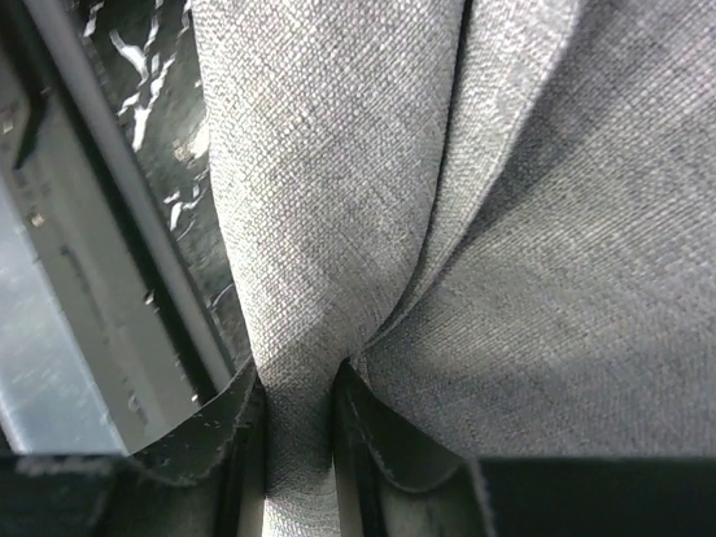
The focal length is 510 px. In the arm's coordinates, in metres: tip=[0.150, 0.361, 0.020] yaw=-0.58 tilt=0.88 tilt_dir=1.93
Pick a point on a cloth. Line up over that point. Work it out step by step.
Cloth: at (465, 174)
Spot straight below the gripper: (329, 351)
Gap right in the image: about 0.043 m
Gap up in the image: about 0.059 m
Image right, in the arm's axes = (cos(yaw), sin(yaw)) = (cos(-0.58), sin(-0.58)) = (0.836, -0.548)
Image up, in the arm's axes = (-sin(yaw), cos(yaw)) = (0.548, 0.836)
Move = gap right * image right + gap up * image up = 0.043 * (0.836, -0.548) + 0.059 * (0.548, 0.836) = (0.068, 0.026) m
Target = tip + move = (0.150, 0.361) + (0.068, 0.026) = (0.218, 0.387) m
Distance to move = sqrt(0.068^2 + 0.026^2) = 0.073 m
Already lined up (within 0.02 m)? 0.073 >= 0.02, so no
